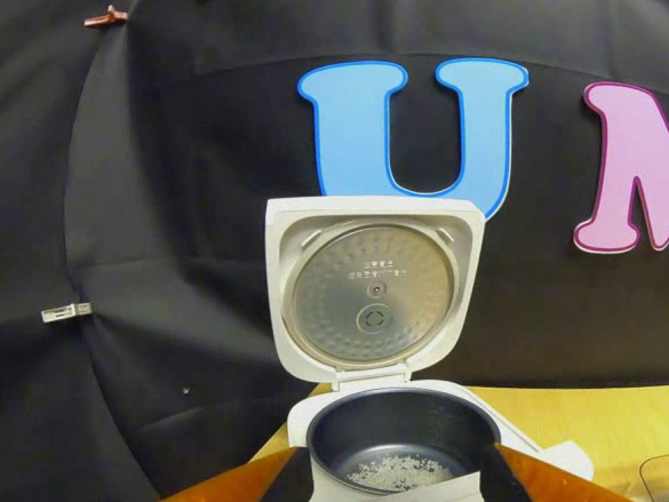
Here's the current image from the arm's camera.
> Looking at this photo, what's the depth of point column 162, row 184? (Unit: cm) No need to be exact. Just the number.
63
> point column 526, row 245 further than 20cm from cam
Yes.
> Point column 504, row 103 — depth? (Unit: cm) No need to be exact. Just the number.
44
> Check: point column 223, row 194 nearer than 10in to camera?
No.
